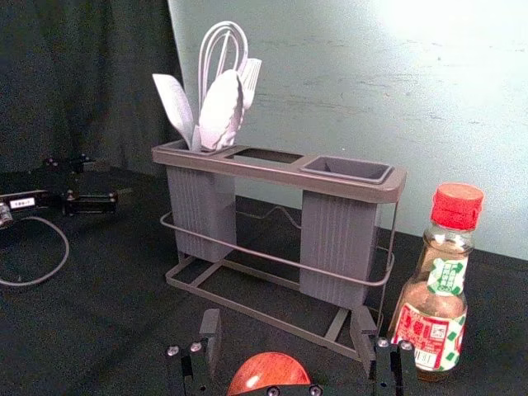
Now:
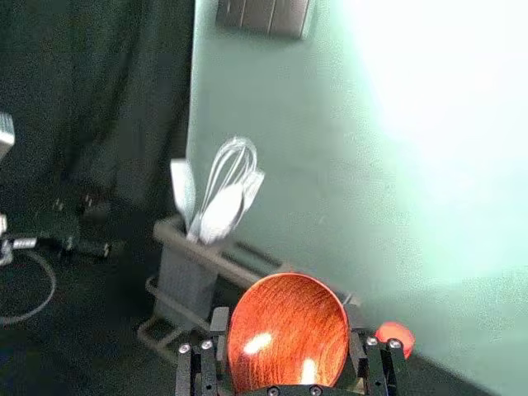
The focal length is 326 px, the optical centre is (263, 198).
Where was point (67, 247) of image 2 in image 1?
[68, 199]
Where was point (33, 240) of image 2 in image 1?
[31, 199]
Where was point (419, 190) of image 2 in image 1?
[447, 85]
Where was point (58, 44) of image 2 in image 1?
[25, 20]
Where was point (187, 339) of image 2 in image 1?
[221, 277]
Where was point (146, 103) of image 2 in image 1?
[135, 71]
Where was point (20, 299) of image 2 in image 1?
[40, 269]
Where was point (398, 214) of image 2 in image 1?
[427, 119]
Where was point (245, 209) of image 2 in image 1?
[246, 103]
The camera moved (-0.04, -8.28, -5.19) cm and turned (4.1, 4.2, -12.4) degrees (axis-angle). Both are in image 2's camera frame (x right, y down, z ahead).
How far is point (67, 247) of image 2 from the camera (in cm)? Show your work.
Match in image 1: (68, 199)
Lens distortion: small
With the camera's turn undone = (68, 199) rotated by (-4.1, -4.2, 12.4) degrees = (37, 176)
Disparity in y = 176 − 247 = -71 px
Pixels from centre = 176 − 198 = -22 px
Depth = (focal length × move down − pixels from centre × move ahead) / disparity = (326 × (-8.28) − (-22) × (-5.19)) / (-71) = (-2699.28 − 114.18) / (-71) = -2813.46 / (-71) = 39.6 cm
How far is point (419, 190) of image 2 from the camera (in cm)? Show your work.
Match in image 1: (447, 85)
Lens distortion: small
With the camera's turn undone = (447, 85) rotated by (-4.1, -4.2, 12.4) degrees = (430, 151)
Disparity in y = 151 − 190 = -39 px
Pixels from centre = 151 − 198 = -47 px
Depth = (focal length × move down − pixels from centre × move ahead) / disparity = (326 × (-8.28) − (-47) × (-5.19)) / (-39) = (-2699.28 − 243.93) / (-39) = -2943.21 / (-39) = 75.5 cm
